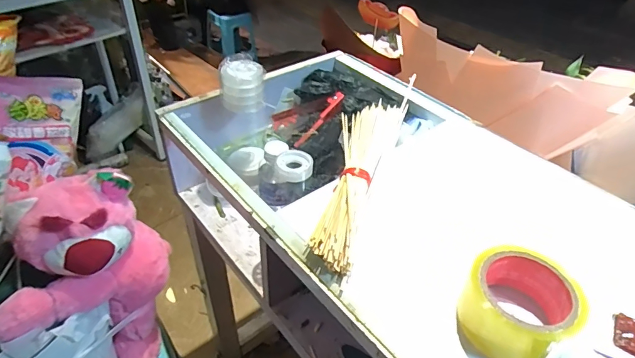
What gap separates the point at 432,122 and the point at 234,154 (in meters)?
0.354

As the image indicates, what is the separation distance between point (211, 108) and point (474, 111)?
20.88 inches

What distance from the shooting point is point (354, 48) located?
1.481m

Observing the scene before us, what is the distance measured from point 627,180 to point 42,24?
5.770 feet

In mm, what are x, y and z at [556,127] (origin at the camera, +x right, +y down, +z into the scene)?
(514, -110, 905)

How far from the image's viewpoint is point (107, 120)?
66.33 inches

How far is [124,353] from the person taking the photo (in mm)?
634

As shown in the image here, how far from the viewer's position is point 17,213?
0.464 metres

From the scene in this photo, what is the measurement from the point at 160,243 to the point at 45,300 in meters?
0.171

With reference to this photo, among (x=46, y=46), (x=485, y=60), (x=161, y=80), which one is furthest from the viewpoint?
(x=161, y=80)

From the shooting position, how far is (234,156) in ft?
2.521

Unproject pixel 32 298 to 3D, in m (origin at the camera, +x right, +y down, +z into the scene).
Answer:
(-0.322, 0.134, 0.474)

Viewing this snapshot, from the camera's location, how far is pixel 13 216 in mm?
460

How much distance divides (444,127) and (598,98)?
0.396 metres

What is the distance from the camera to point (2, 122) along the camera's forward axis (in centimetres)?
47.3

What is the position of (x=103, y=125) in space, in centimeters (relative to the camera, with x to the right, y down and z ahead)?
(-83.5, -20.7, 163.6)

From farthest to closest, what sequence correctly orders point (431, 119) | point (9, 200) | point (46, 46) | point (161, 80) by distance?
point (161, 80) > point (46, 46) > point (431, 119) > point (9, 200)

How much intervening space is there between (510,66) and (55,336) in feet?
2.717

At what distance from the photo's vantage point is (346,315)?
1.378 ft

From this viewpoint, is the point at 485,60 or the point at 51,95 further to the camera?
the point at 485,60

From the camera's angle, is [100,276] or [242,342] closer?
[100,276]

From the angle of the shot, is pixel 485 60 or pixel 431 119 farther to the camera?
pixel 485 60

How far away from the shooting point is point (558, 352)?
0.395m
